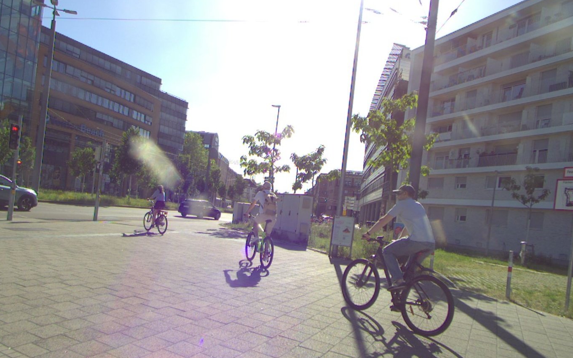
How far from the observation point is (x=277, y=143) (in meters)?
24.0

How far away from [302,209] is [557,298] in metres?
8.91

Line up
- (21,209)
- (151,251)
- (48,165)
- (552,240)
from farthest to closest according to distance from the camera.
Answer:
(48,165) > (552,240) > (21,209) > (151,251)

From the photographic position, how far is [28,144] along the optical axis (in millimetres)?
55185

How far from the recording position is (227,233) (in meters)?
17.8

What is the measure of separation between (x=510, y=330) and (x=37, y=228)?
40.2 feet

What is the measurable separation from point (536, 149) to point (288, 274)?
3511 cm

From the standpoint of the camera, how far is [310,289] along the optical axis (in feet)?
24.0

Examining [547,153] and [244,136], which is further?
[547,153]

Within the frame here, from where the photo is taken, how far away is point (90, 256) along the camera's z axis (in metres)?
7.92

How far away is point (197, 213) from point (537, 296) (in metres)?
25.2

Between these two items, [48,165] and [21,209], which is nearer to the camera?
[21,209]

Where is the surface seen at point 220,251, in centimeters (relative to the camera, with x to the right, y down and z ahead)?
(-182, 192, 1122)

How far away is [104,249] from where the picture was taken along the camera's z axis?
9.00 m

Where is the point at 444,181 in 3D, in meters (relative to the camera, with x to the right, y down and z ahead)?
(16.20, 0.37, 44.82)

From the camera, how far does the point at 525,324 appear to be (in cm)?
648

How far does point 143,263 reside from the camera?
308 inches

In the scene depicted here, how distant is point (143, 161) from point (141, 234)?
2365 centimetres

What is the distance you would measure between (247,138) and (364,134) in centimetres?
1005

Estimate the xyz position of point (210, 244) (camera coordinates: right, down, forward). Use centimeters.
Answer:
(-237, 195, 1260)

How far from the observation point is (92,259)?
7.69 m

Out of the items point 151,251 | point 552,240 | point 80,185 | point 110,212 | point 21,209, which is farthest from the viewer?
point 80,185

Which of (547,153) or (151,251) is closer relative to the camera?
(151,251)
